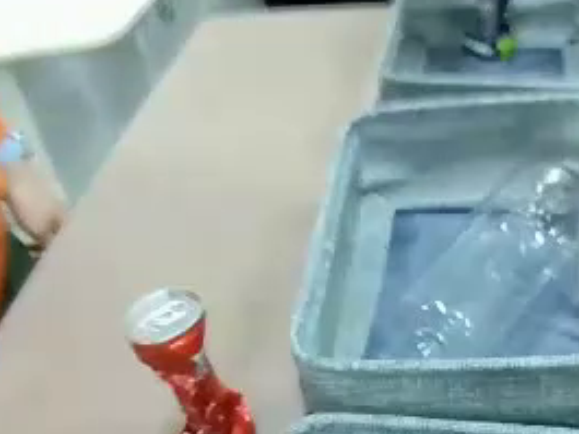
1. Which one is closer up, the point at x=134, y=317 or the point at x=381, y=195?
point at x=134, y=317
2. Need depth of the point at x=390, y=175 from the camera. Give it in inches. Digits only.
27.8
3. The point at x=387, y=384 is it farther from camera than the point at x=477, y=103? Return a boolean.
false
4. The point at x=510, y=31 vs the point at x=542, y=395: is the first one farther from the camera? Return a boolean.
true
